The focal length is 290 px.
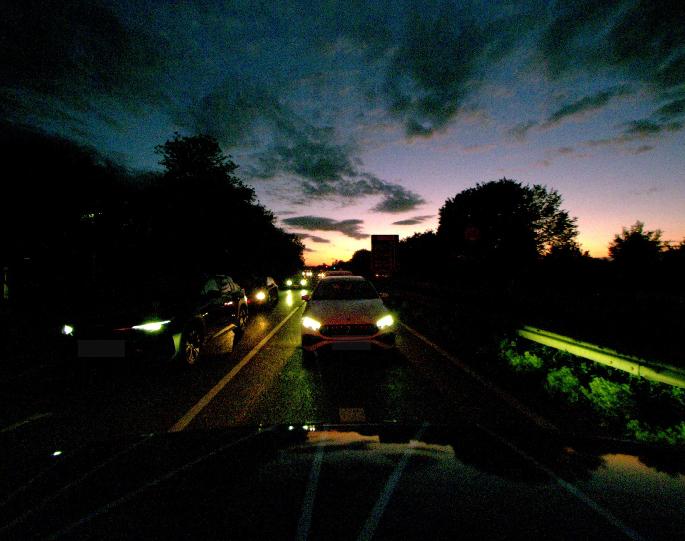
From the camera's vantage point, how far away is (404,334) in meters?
7.70

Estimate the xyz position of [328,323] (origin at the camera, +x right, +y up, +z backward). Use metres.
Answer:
(-0.28, -0.93, -5.16)

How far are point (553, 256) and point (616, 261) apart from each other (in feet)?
24.5

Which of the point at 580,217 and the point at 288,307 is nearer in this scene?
the point at 288,307

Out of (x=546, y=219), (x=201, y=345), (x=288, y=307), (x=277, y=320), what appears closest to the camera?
(x=201, y=345)

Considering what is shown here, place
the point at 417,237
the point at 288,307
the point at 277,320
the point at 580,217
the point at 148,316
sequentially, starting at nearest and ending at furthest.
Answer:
1. the point at 148,316
2. the point at 277,320
3. the point at 288,307
4. the point at 580,217
5. the point at 417,237

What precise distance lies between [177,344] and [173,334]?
0.21 metres

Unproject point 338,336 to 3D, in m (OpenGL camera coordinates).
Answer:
(-0.09, -1.10, -4.86)

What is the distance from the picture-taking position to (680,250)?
169ft

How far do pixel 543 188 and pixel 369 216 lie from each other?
1807 cm

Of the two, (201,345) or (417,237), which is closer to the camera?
(201,345)

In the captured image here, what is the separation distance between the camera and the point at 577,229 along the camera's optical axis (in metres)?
30.1

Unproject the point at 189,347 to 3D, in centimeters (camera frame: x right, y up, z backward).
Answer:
(-261, -129, -479)

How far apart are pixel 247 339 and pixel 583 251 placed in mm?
76970

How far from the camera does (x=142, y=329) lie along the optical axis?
4.21 meters

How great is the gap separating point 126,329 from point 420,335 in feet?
20.5

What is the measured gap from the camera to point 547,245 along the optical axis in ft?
98.9

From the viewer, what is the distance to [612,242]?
3069 centimetres

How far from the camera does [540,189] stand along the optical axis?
30772 millimetres

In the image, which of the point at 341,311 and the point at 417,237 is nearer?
the point at 341,311

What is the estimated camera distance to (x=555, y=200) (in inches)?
1189

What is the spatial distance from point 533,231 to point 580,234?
12.7 feet

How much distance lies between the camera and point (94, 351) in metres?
3.87
